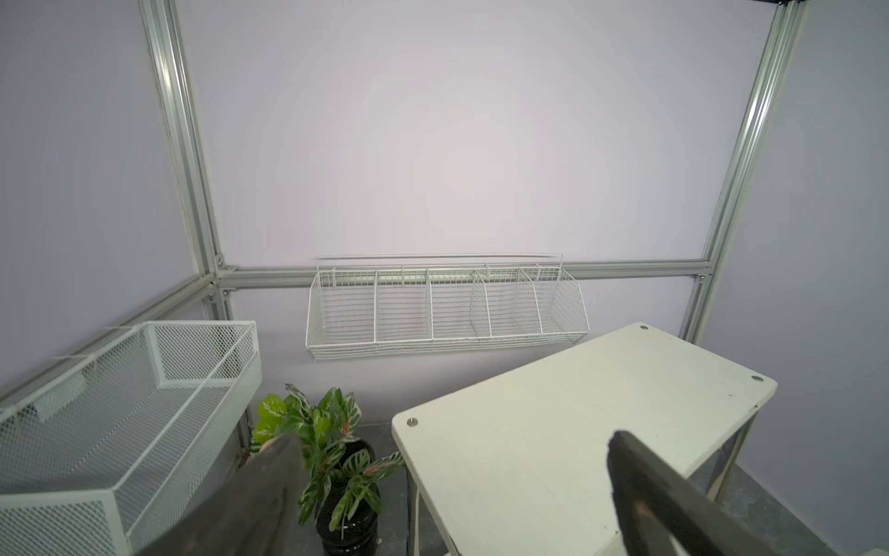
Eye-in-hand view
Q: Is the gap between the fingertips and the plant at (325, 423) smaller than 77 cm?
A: Yes
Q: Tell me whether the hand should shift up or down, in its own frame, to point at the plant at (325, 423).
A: Down
